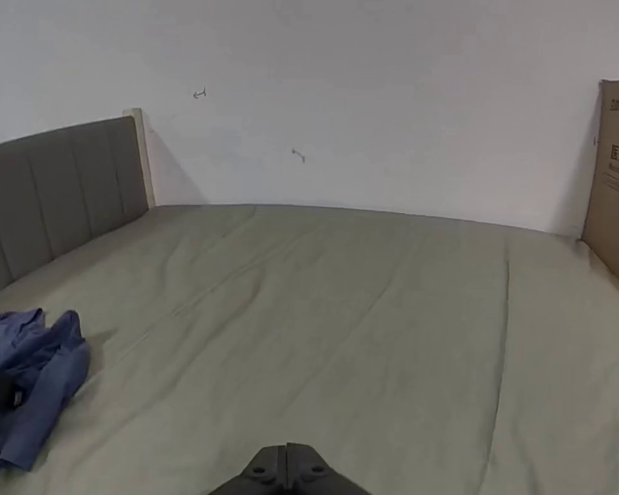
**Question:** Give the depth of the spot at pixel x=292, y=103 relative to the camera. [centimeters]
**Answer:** 107.5

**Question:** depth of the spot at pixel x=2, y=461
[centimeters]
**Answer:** 25.7

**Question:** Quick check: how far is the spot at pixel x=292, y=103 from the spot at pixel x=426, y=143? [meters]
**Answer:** 0.415

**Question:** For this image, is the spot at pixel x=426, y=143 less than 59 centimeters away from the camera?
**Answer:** no

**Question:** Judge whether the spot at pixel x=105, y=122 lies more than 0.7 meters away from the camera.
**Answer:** yes

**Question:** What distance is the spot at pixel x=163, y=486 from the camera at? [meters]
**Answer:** 0.269

